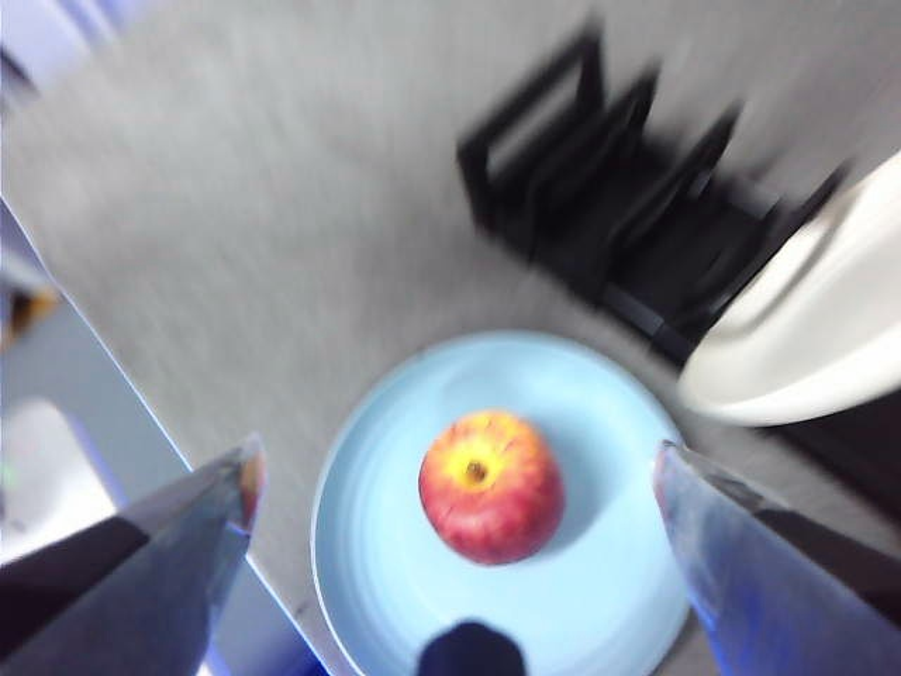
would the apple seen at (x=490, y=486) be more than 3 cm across yes
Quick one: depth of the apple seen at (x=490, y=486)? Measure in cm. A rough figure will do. 29 cm
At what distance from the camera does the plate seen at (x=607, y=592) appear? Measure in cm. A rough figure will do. 32 cm
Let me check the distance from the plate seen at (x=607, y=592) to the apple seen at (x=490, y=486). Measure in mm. 93 mm
